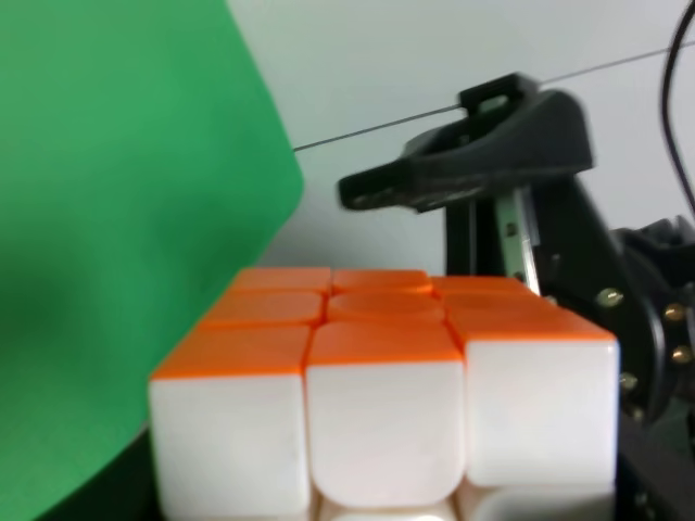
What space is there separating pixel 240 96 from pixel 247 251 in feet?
0.52

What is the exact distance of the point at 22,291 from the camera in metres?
0.42

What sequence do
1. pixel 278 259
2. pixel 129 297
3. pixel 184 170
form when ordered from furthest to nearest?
pixel 278 259, pixel 184 170, pixel 129 297

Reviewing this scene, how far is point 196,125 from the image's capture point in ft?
1.94

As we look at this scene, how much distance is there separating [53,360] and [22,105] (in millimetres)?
167

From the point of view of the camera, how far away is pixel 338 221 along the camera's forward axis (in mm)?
774

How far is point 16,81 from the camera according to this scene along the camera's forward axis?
1.423 feet

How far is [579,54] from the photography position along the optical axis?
595 mm

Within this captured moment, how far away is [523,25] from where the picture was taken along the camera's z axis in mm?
595

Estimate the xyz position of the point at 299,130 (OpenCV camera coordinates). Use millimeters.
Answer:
(-52, -139, 726)

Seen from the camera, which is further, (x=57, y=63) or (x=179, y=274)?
(x=179, y=274)

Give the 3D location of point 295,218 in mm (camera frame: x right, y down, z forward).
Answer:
(-59, -45, 775)

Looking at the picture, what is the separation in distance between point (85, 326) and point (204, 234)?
0.501 feet

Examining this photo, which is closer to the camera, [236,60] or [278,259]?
[236,60]

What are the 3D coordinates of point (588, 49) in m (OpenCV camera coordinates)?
(0.214, -0.184, 0.589)

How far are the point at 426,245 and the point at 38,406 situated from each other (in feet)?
1.51

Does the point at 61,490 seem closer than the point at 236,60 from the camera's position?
Yes

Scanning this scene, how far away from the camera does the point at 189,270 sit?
0.56 m

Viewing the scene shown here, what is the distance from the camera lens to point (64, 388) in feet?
1.43

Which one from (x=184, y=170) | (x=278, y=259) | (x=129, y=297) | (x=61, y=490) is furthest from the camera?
(x=278, y=259)

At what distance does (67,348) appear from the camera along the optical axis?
17.43 inches

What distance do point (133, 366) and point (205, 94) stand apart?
261mm

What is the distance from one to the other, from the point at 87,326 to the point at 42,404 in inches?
2.38
